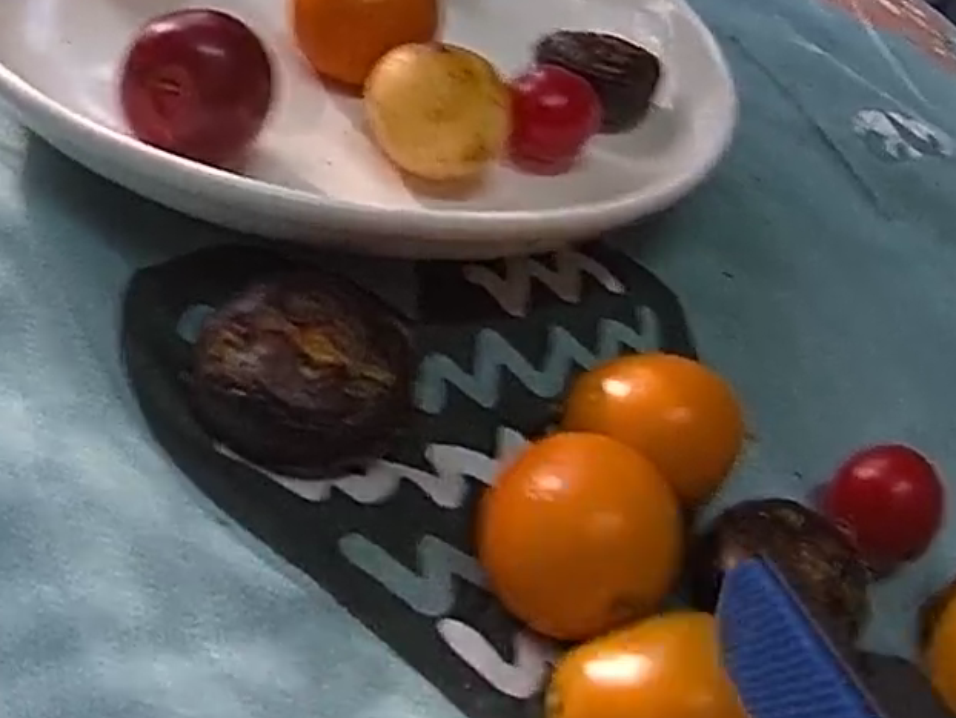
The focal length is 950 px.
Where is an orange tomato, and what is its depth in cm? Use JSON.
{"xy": [664, 406], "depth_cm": 18.6}
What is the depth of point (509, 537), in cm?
16.2
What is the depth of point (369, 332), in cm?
19.3
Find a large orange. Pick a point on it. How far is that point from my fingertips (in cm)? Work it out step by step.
Where the fingertips would meet: pixel (342, 536), depth ≈ 13.1 cm
Large orange: pixel (578, 546), depth ≈ 15.6 cm
Forward = object depth − fingertip depth = 15.6 − 13.1 = 2.5 cm
Right of the fingertips ≈ 4.1 cm
Down from the fingertips ≈ 1.0 cm
Total distance = √(forward² + right² + down²) = √(2.5² + 4.1² + 1.0²) = 4.9 cm
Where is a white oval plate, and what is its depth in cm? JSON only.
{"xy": [23, 5], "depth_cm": 27.9}
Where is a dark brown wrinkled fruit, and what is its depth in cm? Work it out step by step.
Pixel: (306, 365)
Opposite edges: (211, 318), (397, 430)
Size in pixels = √((397 − 211)² + (430 − 318)²) = 217 px
True size ≈ 4.3 cm
Distance from the camera = focal length × true size ÷ size in pixels = 950 × 4.3 ÷ 217 = 18.8 cm
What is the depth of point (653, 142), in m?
0.284
